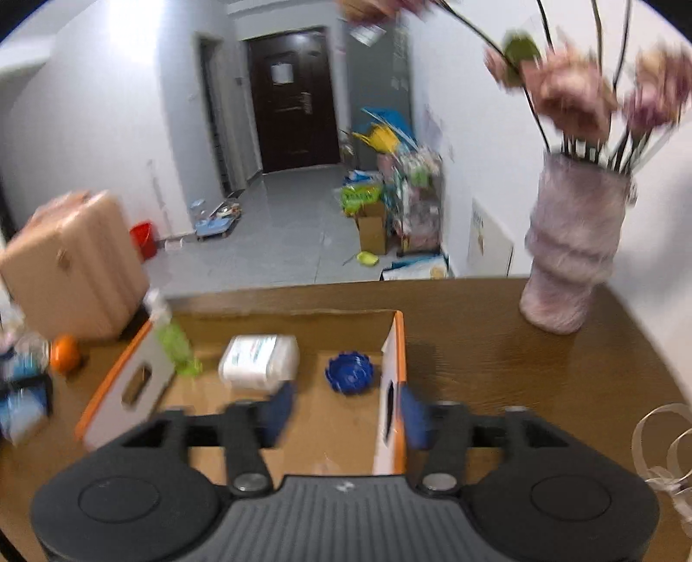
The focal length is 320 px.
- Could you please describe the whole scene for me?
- A brown table stands in a white-walled room, holding an open box with a few items in it, a tan case and a vase of flowers. Behind it, a grey floor leads to a dark door, with assorted bags and belongings gathered along the wall. Black gripper parts are visible at the bottom of the view.
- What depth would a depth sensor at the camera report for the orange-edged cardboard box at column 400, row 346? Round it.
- 31 cm.
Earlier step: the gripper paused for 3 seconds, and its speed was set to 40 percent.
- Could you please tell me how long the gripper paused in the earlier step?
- The gripper paused for 3 seconds.
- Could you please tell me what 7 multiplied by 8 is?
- Fifty-six.
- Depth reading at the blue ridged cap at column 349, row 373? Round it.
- 35 cm.
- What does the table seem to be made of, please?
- Wood, or a wood-look material.
